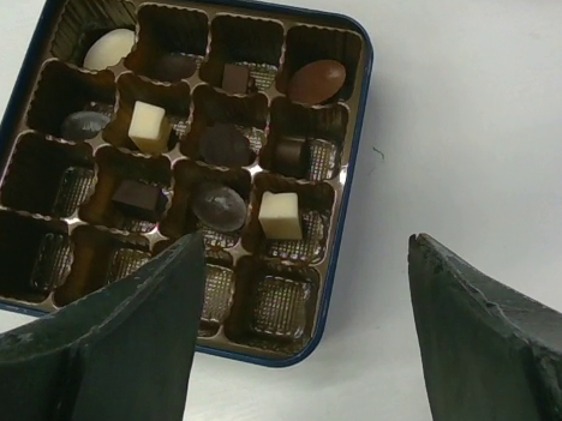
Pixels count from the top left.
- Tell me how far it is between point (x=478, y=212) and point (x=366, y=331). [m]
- 0.095 m.
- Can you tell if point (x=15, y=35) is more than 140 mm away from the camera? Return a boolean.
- True
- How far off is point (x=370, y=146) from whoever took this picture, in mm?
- 314 mm.
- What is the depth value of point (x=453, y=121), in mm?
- 313 mm.
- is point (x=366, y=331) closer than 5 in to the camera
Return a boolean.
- False
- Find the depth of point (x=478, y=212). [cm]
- 30.0 cm.
